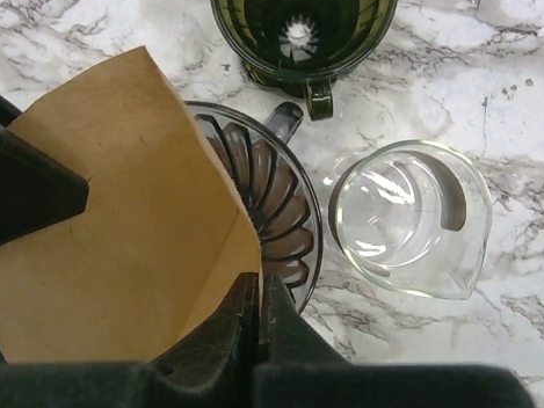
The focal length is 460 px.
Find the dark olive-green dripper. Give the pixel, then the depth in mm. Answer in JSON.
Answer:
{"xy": [299, 5], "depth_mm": 328}

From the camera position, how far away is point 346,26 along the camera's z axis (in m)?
0.301

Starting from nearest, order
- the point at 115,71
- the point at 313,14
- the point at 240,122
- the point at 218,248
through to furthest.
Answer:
the point at 115,71, the point at 218,248, the point at 240,122, the point at 313,14

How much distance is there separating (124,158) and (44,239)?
0.119 feet

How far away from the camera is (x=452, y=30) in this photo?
0.338 metres

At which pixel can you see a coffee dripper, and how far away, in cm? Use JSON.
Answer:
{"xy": [283, 218], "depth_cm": 18.9}

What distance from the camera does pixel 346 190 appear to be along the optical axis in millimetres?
229

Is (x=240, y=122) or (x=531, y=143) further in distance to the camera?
(x=531, y=143)

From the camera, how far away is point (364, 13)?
0.280 metres

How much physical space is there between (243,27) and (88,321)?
204 millimetres

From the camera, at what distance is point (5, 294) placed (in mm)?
138

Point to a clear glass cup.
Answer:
[411, 218]

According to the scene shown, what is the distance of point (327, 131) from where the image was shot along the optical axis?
0.343 m

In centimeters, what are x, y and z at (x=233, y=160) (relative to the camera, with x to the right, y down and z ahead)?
(-1.6, -1.8, 19.0)

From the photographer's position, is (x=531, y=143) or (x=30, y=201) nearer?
(x=30, y=201)

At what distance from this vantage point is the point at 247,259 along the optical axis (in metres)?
0.150

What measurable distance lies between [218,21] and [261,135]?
107mm

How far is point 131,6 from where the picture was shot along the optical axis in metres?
0.344

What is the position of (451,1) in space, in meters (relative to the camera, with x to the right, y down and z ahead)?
(0.133, -0.149, 0.337)

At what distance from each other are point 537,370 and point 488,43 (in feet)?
0.833
